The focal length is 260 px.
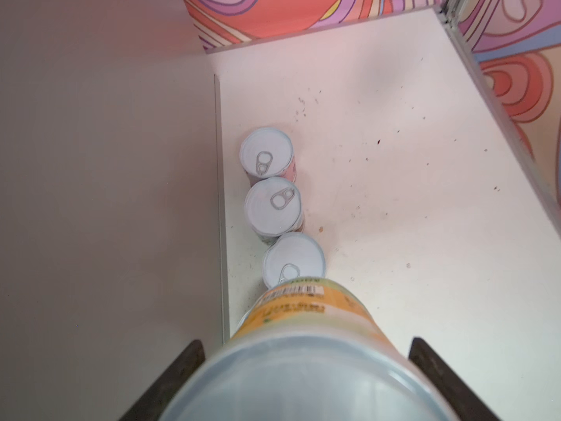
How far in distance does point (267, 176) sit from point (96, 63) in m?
0.21

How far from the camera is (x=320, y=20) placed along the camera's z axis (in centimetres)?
53.7

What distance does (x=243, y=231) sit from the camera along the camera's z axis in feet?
1.30

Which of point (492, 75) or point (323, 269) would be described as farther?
point (492, 75)

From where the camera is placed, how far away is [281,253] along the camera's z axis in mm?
317

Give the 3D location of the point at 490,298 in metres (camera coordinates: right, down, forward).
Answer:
(0.270, 0.105, 0.318)

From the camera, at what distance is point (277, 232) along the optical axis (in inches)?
12.90

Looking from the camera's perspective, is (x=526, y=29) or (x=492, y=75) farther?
(x=492, y=75)

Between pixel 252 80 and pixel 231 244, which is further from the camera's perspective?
pixel 252 80

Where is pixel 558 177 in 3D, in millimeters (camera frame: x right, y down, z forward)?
(438, -49, 377)

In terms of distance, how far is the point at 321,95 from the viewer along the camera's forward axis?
0.47 m

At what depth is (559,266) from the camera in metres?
0.32

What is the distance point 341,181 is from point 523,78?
0.35m

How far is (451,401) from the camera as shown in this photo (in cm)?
6.5

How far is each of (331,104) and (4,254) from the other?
0.44 m

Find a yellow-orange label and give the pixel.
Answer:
[299, 307]

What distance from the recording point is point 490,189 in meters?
0.36

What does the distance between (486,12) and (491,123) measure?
22.5cm
